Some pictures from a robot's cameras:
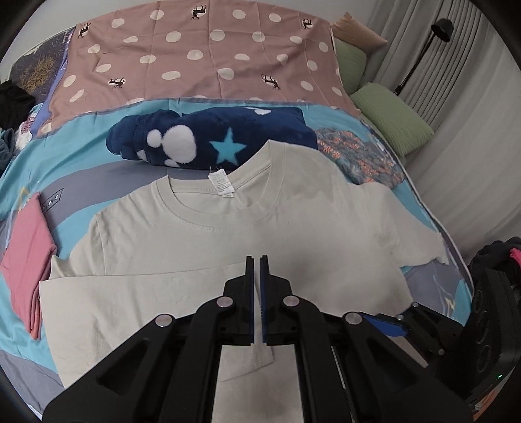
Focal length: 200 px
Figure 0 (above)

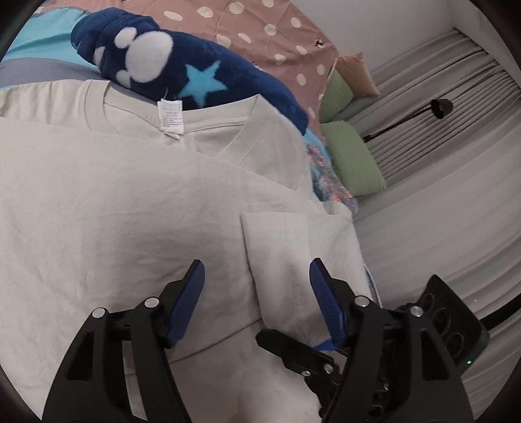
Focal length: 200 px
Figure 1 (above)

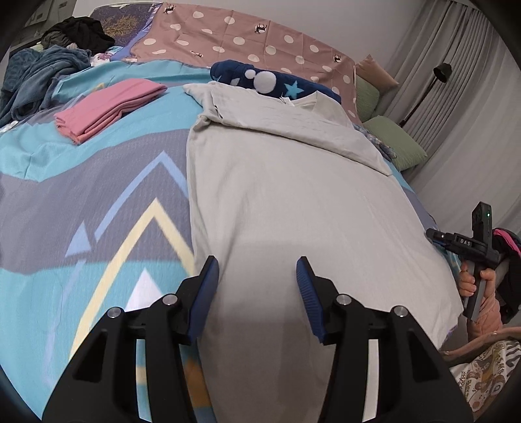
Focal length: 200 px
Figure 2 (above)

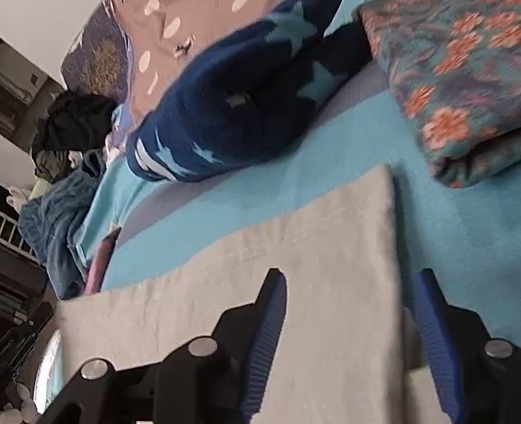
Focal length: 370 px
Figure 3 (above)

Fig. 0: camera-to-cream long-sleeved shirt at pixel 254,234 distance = 0.25 metres
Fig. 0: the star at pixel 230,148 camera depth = 0.28 metres
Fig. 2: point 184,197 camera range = 0.15 metres
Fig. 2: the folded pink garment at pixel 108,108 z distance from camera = 0.25 metres
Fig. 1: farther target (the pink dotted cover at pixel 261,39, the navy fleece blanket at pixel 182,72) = the pink dotted cover
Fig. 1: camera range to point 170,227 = 0.12 metres
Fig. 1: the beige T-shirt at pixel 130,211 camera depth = 0.11 metres
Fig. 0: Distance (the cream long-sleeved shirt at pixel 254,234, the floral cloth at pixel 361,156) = 0.35 metres
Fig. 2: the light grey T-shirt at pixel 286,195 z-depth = 0.19 metres
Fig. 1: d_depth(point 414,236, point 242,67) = 0.76 metres
